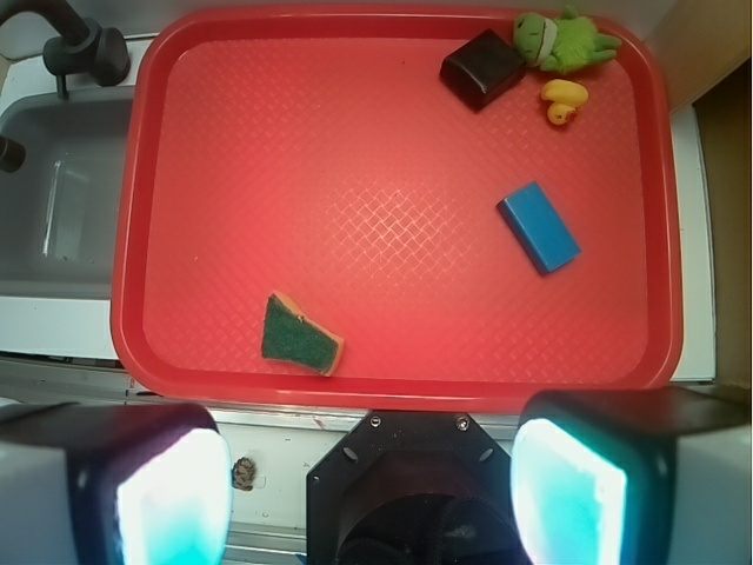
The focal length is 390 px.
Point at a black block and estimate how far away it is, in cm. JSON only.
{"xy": [484, 67], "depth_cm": 27.8}
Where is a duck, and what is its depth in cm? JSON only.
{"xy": [565, 101], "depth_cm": 27.3}
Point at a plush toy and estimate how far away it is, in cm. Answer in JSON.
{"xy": [562, 39], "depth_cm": 27.0}
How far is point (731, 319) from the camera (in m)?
0.270
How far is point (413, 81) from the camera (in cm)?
30.3
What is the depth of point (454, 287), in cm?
28.9
